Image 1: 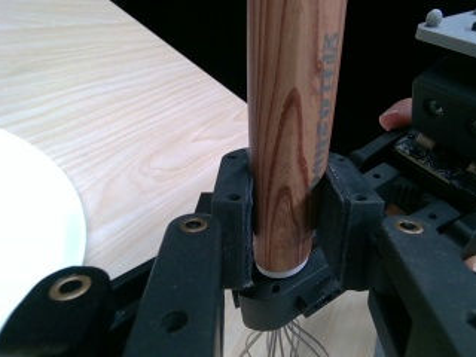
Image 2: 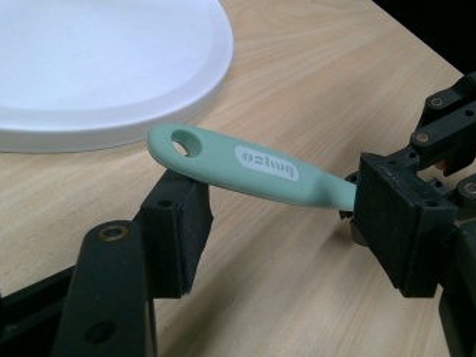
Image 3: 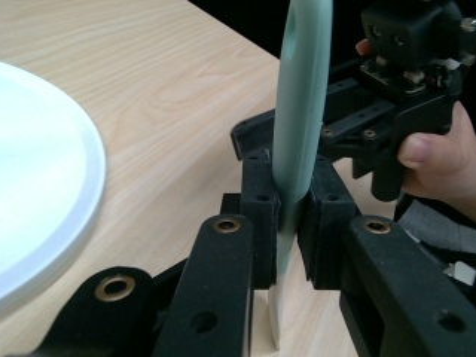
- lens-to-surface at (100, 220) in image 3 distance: 22.1 centimetres
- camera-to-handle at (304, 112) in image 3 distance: 7.6 centimetres
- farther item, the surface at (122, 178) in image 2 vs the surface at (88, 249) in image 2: the surface at (122, 178) in image 2
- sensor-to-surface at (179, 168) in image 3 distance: 27.1 centimetres
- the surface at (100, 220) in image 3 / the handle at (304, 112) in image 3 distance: 18.4 centimetres
